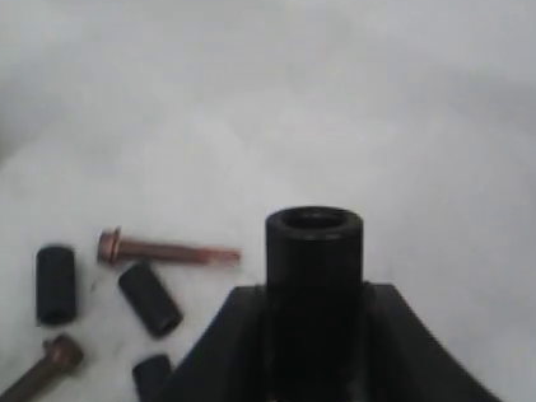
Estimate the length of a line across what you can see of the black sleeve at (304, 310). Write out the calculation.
Physical size ~ 1.6 cm
Edges: (269, 310), (362, 310)
Apparent size = 362 - 269 = 93 px
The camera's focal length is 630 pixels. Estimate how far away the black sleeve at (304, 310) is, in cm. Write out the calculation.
Depth = focal length * physical size / apparent size = 630 * 1.6 / 93 = 10.8 cm
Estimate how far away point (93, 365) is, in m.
0.324
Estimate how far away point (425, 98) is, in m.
0.569
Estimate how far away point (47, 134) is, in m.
0.416
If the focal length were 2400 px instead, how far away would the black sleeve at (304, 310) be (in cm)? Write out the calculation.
Depth = focal length * physical size / apparent size = 2400 * 1.6 / 93 = 41.3 cm
